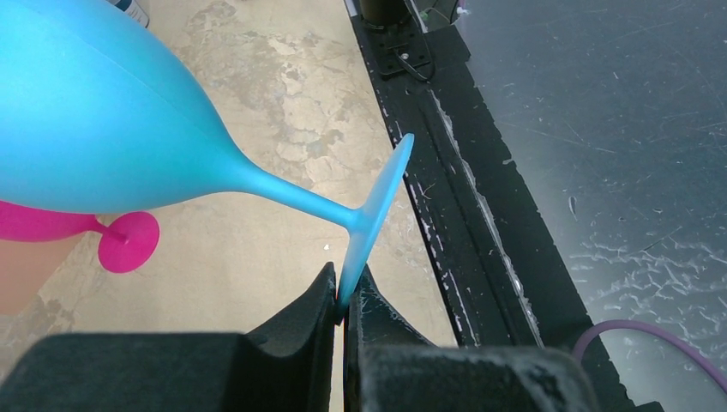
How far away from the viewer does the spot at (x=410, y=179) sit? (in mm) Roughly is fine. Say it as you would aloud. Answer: Three hundred ninety-seven millimetres.
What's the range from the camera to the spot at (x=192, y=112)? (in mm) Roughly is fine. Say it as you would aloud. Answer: One hundred twenty millimetres.
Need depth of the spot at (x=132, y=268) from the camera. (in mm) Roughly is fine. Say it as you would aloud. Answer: Four hundred five millimetres.
